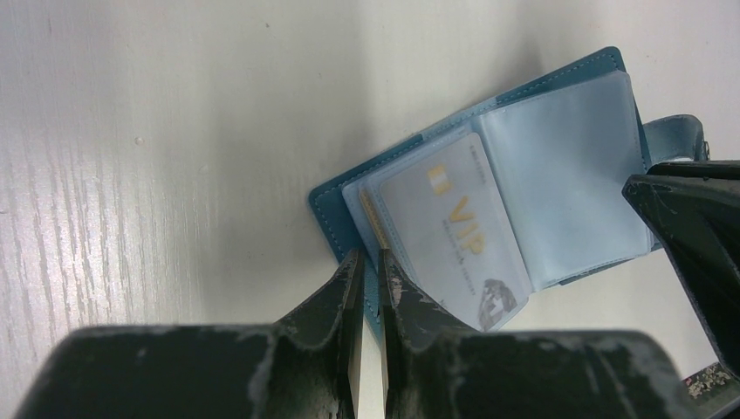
Input: If the wallet is the target, is a rightward correction in the camera view the wrong move?
1: no
2: yes
Output: 1
Input: Sorting the image centre and the wallet by x descending, which comes first, the centre or the object?
1: the object
2: the centre
Output: 1
